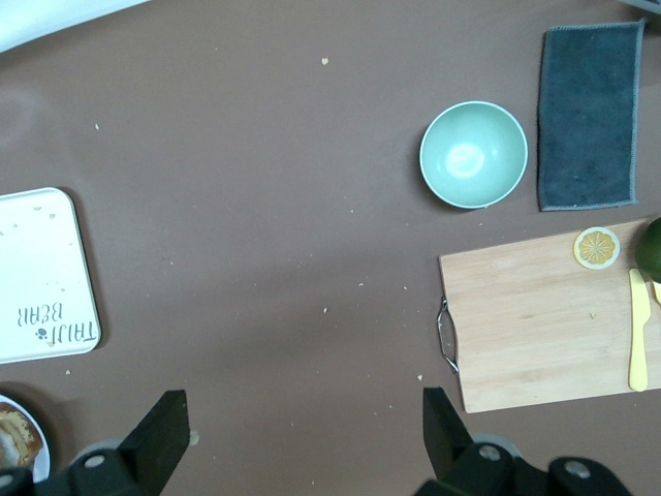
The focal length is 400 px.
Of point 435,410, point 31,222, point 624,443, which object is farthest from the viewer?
point 31,222

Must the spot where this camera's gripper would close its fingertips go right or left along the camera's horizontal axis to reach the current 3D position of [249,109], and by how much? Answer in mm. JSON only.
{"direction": "left", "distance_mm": 109}

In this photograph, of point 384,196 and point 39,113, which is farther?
point 39,113

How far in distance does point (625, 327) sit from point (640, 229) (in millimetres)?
134

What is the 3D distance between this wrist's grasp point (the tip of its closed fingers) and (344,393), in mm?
473

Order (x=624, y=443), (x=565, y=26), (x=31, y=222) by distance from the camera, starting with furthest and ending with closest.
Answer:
(x=31, y=222) → (x=624, y=443) → (x=565, y=26)

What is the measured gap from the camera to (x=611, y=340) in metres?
0.549

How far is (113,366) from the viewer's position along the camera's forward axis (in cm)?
64.3

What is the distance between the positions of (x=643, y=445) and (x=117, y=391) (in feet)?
2.638

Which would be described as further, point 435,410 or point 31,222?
point 31,222

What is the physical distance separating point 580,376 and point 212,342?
0.542 m

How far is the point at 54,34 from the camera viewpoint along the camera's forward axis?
23.33 inches

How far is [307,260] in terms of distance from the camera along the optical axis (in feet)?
1.936

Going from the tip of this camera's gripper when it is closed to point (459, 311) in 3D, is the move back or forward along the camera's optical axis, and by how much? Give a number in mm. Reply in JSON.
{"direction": "forward", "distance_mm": 400}

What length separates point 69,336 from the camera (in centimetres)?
64.0

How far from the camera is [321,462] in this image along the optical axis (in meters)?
0.625

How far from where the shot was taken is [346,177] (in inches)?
22.47

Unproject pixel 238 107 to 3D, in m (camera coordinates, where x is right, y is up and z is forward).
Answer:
(-0.137, 0.204, 0.575)

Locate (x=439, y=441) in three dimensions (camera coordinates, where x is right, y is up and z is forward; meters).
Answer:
(0.033, -0.060, 0.124)

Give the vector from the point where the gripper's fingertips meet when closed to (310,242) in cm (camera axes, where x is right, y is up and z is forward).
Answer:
(-2.2, 7.0, 42.3)

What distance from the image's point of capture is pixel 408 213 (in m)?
0.568

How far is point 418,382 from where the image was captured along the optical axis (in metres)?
0.594

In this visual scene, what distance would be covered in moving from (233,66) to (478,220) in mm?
411

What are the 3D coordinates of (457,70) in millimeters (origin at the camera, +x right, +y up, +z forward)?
(169, 243, 540)

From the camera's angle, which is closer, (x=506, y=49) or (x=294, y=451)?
(x=506, y=49)

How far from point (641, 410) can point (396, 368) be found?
1.150 feet

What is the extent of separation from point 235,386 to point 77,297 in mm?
289
